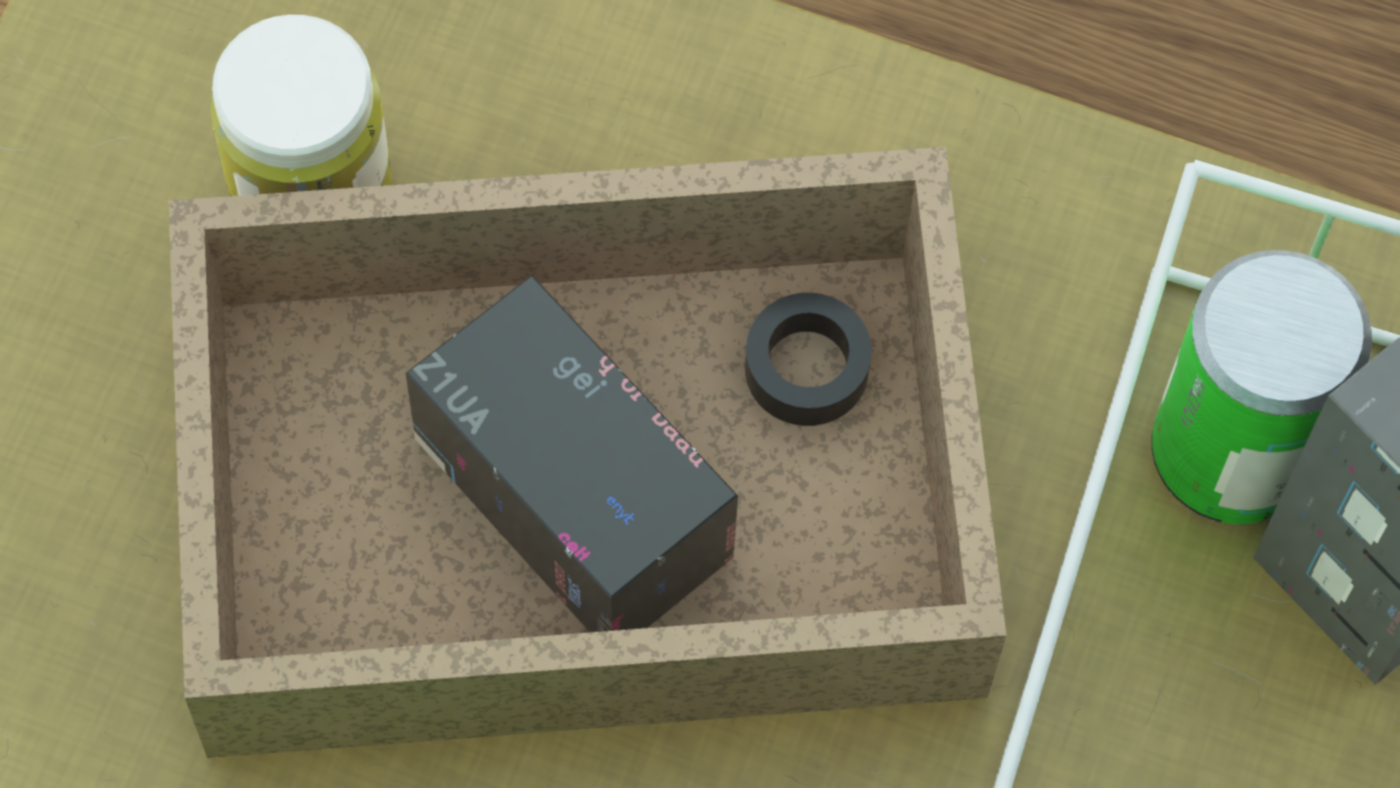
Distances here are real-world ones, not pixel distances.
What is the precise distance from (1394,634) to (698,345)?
0.976 feet

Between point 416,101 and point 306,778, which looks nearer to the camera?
point 306,778

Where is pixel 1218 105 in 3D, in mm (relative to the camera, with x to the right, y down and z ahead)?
(321, -179, 2238)

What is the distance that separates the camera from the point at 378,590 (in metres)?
1.401

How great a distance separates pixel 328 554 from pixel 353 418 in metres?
0.058

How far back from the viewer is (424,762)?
54.26 inches

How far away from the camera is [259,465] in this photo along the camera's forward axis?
1.420 metres

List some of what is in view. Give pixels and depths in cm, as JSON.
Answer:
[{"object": "can", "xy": [1255, 381], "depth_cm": 131.2}, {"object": "box", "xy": [572, 462], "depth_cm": 134.9}]

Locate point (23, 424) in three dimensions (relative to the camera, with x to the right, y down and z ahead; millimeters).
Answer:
(-268, 12, 1429)

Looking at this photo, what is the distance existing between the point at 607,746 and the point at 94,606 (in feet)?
0.679

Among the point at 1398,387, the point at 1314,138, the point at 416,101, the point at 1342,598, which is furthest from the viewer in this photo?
the point at 1314,138

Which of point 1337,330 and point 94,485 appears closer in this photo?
point 1337,330

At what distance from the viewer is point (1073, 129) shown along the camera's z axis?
1487 millimetres

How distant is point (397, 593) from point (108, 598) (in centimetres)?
11.2

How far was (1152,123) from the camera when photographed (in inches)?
87.89

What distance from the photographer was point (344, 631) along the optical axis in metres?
1.395

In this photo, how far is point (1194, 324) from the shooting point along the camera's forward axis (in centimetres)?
132.4

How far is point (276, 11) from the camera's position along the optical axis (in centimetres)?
150.1
